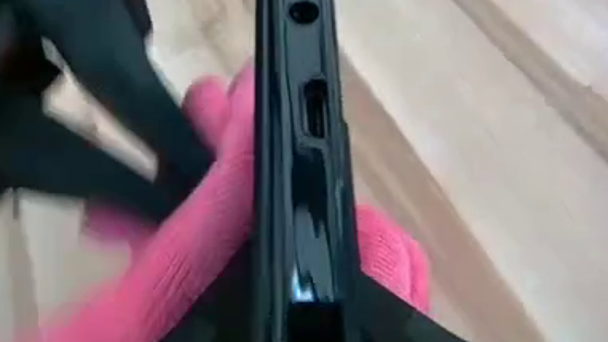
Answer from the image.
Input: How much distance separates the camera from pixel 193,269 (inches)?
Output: 3.8 inches.
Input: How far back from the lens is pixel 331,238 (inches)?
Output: 2.7 inches.
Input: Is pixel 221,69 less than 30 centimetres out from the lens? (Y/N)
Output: Y.
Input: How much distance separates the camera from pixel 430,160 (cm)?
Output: 22.6 centimetres.
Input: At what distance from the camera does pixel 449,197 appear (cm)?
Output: 21.7 centimetres.
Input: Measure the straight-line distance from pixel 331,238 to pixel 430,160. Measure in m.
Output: 0.165 metres.
